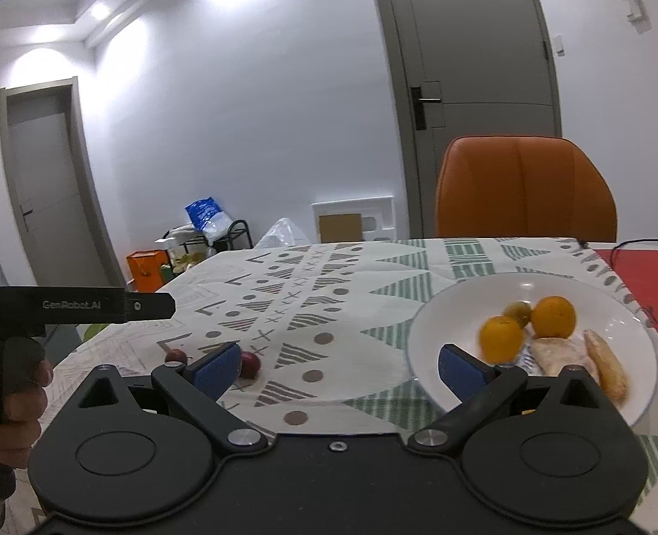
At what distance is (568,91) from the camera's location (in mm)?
1023

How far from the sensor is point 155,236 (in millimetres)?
2313

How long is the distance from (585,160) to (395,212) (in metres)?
1.170

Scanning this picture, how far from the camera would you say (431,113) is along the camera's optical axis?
4.686 ft

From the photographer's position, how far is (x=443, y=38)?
48.50 inches

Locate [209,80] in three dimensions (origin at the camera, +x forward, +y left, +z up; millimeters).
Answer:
(1679, 775, 1190)

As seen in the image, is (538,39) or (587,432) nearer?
(587,432)

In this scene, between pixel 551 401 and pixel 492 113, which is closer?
pixel 551 401

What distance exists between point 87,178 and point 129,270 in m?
0.918

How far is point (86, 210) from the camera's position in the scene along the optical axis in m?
2.116

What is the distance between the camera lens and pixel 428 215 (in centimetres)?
165.7

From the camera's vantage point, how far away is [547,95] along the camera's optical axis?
117.5cm

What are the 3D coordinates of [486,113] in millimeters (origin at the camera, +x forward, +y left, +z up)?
(1335, -794, 783)

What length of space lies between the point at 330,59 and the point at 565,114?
50.11 inches

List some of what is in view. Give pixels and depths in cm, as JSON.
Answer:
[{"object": "small greenish fruit", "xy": [516, 309], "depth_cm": 24.5}]

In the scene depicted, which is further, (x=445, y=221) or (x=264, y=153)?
(x=264, y=153)

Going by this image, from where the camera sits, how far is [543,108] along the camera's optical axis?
1.214 m

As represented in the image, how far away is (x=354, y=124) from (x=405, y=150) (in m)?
0.303
